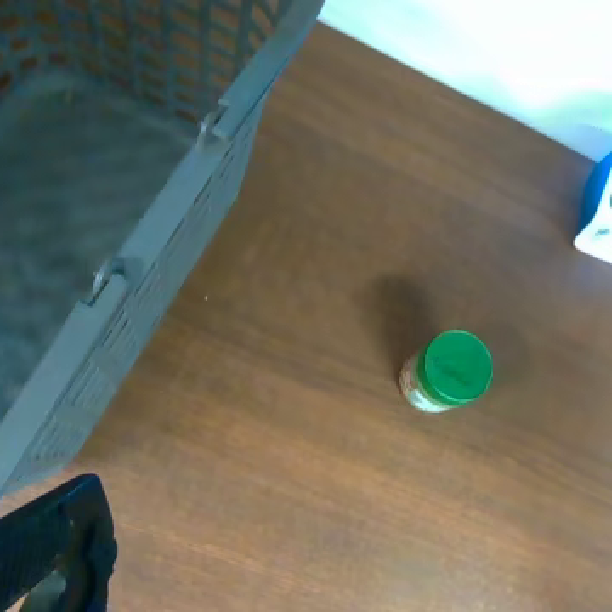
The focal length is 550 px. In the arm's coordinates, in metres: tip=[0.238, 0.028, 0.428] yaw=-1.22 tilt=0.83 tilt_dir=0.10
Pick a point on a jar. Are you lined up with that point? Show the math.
Jar: at (446, 374)
Going straight down, the gripper lands at: (253, 499)
Error right in the picture ≈ 0.154 m
Error up in the picture ≈ 0.107 m
Picture right, in the arm's axes = (cos(yaw), sin(yaw)) = (cos(-1.22), sin(-1.22)) = (0.344, -0.939)
Picture up, in the arm's axes = (-sin(yaw), cos(yaw)) = (0.939, 0.344)
Move = error right * picture right + error up * picture up = 0.154 * (0.344, -0.939) + 0.107 * (0.939, 0.344) = (0.153, -0.108) m
Target = tip + move = (0.238, 0.028) + (0.153, -0.108) = (0.391, -0.080) m
Length of the move = sqrt(0.153^2 + (-0.108)^2) = 0.187 m
Lined up (within 0.02 m)? 0.187 >= 0.02, so no
